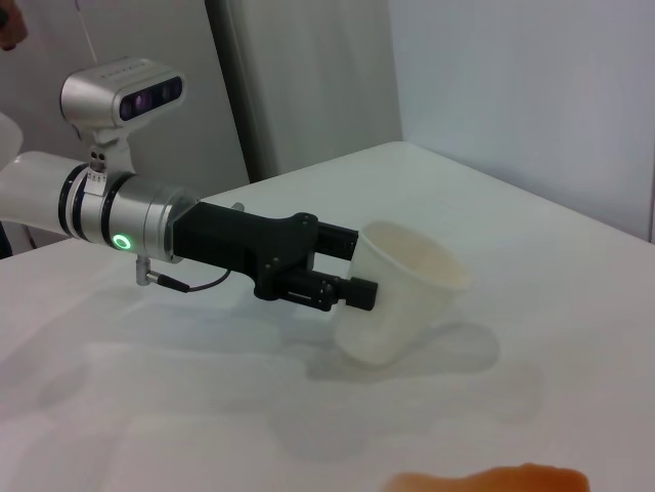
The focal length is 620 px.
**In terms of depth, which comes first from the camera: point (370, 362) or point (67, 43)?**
point (370, 362)

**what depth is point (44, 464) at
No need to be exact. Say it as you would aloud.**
forty-two centimetres

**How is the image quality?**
Slightly soft and grainy, with muted lighting.

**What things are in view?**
A robot arm with a black gripper and a mounted camera, a white cup, a white table, pale walls and part of an orange object.

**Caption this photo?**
A robot arm's black gripper holds a tilted white cup over a white table.

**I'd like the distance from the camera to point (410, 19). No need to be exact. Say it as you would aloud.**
seventy-nine centimetres

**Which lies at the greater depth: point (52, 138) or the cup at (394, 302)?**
point (52, 138)

